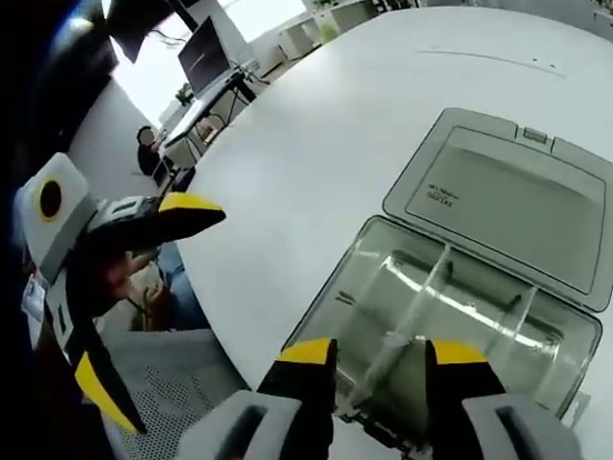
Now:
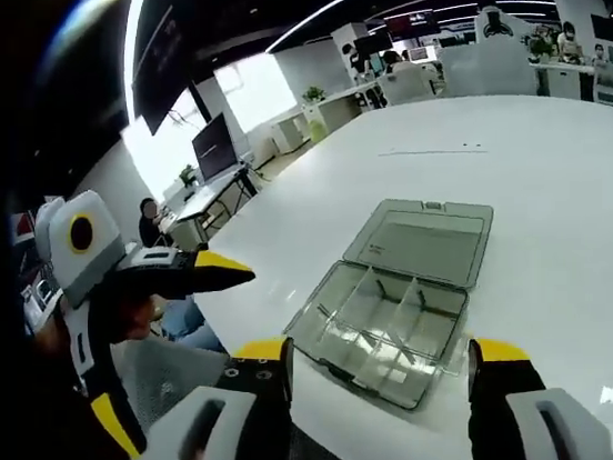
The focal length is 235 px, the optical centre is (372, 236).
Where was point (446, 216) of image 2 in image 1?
[552, 157]
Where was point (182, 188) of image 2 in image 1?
[179, 107]
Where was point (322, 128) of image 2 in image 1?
[335, 32]
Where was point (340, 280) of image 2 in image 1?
[377, 248]
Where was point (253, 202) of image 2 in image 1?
[250, 109]
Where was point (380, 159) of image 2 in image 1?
[418, 56]
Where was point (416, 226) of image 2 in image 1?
[507, 162]
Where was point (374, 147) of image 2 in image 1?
[408, 43]
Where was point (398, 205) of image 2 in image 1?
[473, 120]
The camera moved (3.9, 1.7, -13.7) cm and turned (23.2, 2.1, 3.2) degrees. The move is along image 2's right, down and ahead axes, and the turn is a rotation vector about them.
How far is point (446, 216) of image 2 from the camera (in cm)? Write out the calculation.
Match in image 1: (552, 157)
Lens distortion: too large to triangulate
Depth ~ 29.3 cm
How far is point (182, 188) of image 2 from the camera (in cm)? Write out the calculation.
Match in image 1: (179, 107)
Lens distortion: too large to triangulate
Depth ~ 196.0 cm
